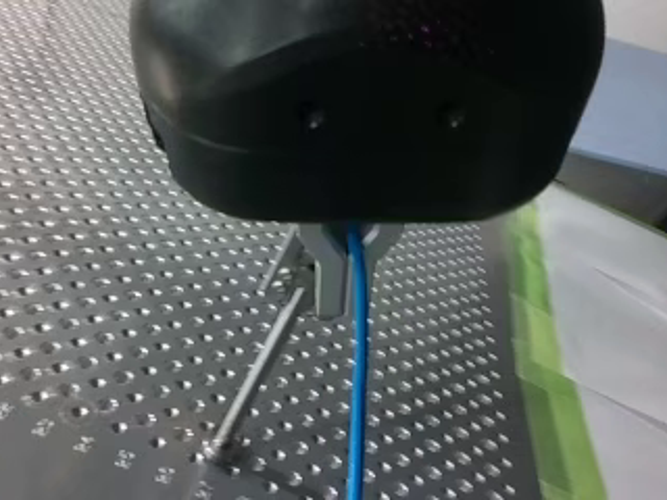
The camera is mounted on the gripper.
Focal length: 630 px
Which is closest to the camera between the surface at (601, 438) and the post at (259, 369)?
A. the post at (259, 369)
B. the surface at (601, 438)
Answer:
A. the post at (259, 369)
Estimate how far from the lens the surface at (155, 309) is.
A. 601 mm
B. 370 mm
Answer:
B. 370 mm
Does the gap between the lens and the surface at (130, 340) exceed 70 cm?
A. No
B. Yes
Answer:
A. No
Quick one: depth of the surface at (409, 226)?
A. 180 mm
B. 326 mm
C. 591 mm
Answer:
C. 591 mm
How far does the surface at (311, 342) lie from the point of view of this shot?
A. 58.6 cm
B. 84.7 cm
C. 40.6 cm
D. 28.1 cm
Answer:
C. 40.6 cm
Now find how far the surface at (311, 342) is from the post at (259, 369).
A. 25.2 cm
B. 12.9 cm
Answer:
B. 12.9 cm
